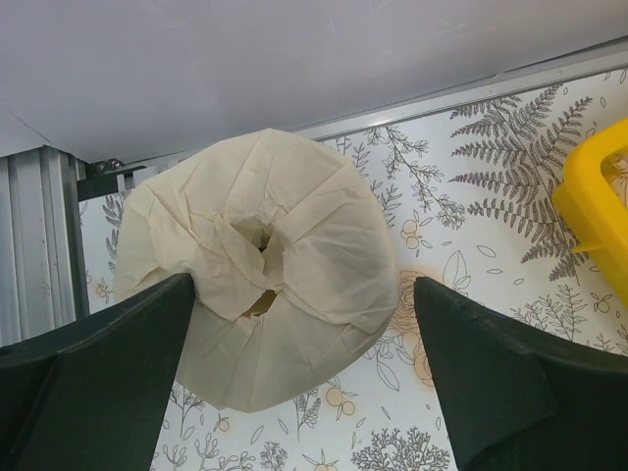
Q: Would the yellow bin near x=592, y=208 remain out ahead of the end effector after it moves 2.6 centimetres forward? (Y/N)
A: Y
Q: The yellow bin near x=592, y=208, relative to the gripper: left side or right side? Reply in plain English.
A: To center on the yellow bin near x=592, y=208, the arm must translate right.
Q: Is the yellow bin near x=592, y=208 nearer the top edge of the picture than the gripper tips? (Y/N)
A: Y.
